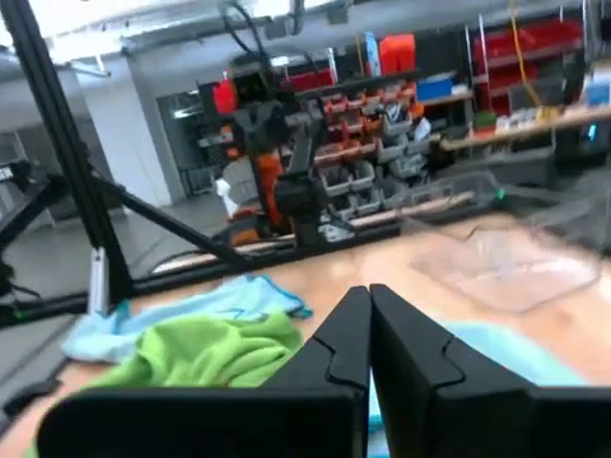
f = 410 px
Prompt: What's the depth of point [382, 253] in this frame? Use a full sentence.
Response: From the lens, point [382, 253] is about 696 millimeters away.

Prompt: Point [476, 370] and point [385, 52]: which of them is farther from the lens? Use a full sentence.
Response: Ranking point [476, 370] and point [385, 52] by depth, the farther comes out as point [385, 52].

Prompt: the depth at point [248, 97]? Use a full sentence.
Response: The camera sees point [248, 97] at a depth of 578 millimeters.

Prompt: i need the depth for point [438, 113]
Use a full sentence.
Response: The picture puts point [438, 113] at a depth of 3672 millimeters.

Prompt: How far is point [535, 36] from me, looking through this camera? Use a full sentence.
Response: The distance between the lens and point [535, 36] is 4178 millimeters.

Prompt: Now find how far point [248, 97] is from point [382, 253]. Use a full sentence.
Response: Point [382, 253] and point [248, 97] are 330 millimeters apart.

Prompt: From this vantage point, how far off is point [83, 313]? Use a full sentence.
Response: Along the camera's viewing axis, point [83, 313] is 769 millimeters out.

